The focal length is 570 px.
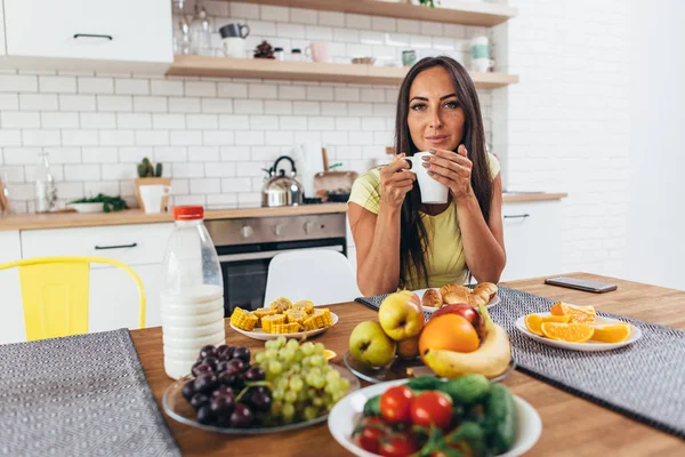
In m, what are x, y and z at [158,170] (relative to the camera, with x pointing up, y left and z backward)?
(0.32, 1.04, -3.18)

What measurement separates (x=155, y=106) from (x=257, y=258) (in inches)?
45.7

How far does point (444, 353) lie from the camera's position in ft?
2.75

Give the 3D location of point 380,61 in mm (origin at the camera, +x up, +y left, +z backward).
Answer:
(1125, -257, -3807)

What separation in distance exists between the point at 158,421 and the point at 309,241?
7.53 feet

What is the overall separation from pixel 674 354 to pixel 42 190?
3038mm

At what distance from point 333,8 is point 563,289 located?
2.65 metres

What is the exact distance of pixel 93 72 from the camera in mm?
3180

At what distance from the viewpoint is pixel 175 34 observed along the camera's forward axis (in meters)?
3.29

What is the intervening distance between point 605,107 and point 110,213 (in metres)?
3.75

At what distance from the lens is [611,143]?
14.9 feet

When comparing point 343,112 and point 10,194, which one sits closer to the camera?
point 10,194

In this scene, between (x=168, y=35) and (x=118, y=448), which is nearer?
(x=118, y=448)

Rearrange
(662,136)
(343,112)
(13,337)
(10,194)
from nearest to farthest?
(13,337), (10,194), (343,112), (662,136)

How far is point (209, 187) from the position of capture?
3.48 metres

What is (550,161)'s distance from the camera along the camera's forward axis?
430 centimetres

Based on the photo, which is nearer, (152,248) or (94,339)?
(94,339)

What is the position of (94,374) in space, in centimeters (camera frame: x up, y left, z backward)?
(-26, 44, -101)

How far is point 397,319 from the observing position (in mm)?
933

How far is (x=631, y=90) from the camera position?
15.0 ft

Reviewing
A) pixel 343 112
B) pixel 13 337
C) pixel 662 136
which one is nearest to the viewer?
pixel 13 337

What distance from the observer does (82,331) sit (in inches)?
65.0

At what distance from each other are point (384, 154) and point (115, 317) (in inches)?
81.9
